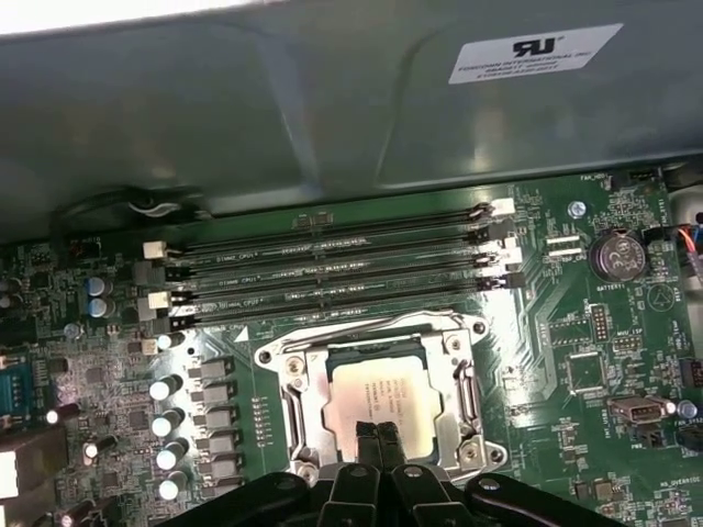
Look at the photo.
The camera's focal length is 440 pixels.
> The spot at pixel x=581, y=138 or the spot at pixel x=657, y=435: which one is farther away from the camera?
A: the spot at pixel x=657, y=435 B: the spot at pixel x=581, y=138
A
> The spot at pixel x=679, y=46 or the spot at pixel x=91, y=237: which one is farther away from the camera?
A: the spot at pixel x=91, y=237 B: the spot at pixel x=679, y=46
A
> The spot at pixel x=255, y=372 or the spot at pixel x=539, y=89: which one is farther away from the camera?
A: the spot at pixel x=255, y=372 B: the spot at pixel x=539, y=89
A
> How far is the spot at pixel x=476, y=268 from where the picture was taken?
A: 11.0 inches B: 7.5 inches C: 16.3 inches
B
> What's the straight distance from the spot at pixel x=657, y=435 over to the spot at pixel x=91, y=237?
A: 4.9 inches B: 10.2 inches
B
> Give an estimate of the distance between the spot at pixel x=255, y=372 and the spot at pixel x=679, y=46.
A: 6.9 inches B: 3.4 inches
A
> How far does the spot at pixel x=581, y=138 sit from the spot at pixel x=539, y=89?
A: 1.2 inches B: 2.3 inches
B
